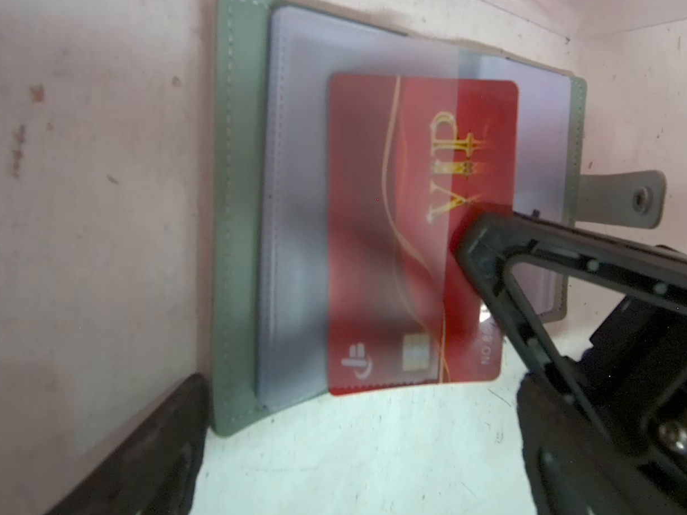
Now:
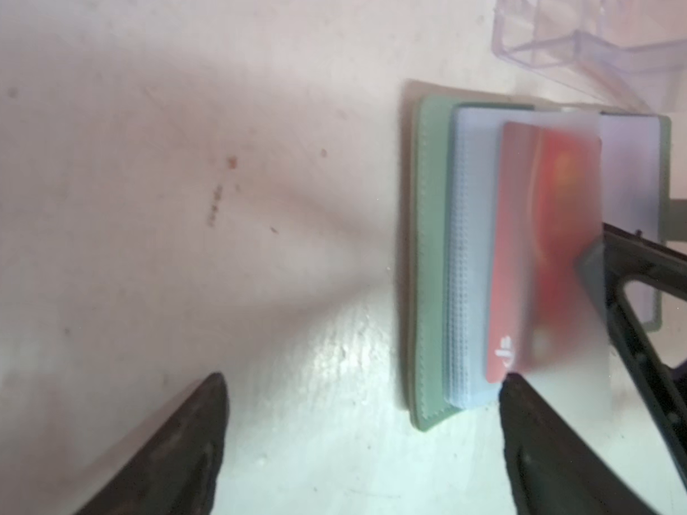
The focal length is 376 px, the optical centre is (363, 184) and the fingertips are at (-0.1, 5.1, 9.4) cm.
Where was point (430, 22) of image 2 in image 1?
out of view
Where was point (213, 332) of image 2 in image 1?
[38, 310]
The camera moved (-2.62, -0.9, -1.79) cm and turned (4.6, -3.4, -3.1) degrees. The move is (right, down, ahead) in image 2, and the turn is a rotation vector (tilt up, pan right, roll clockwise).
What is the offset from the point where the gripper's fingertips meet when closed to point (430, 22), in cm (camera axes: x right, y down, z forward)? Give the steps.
In image 1: out of view, so can't triangulate
Depth ≈ 12.5 cm
Right of the camera ≈ 2.2 cm
Down from the camera ≈ -5.0 cm
From the fingertips = (right, down, depth) − fingertips = (2.2, -5.0, 12.5) − (-0.1, 5.1, 9.4) = (2.3, -10.1, 3.1) cm
Is that point where the fingertips would close? no
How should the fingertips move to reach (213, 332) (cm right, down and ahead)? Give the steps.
In image 1: (38, 310)
Lens distortion: small
Without the rotation = (38, 310) rotated by (-4.6, 3.4, 3.1) degrees = (60, 320)
Shift in x = 60 − 213 = -153 px
Pixels from centre = 60 − 363 = -303 px
Depth = (focal length × move right − pixels from centre × move ahead) ÷ shift = (376 × (-2.62) − (-303) × (-1.79)) ÷ (-153) = (-985.12 − 542.37) ÷ (-153) = -1527.49 ÷ (-153) = 10.0 cm
Right of the camera ≈ -4.0 cm
Down from the camera ≈ 3.7 cm
From the fingertips = (right, down, depth) − fingertips = (-4.0, 3.7, 10.0) − (-0.1, 5.1, 9.4) = (-3.9, -1.4, 0.6) cm
Is that point where the fingertips would close? maybe
